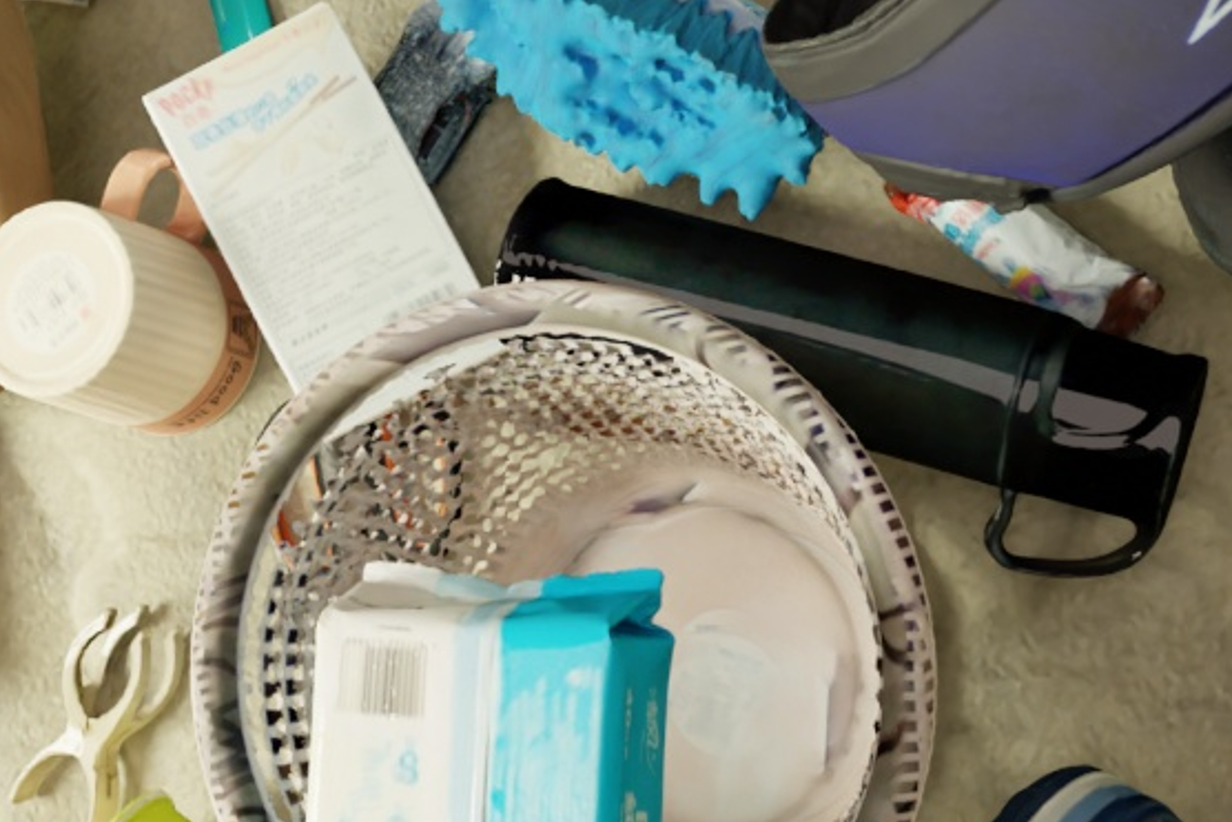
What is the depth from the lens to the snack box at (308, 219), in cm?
80.8
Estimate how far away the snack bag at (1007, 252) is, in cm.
72.8
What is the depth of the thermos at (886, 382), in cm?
72.9
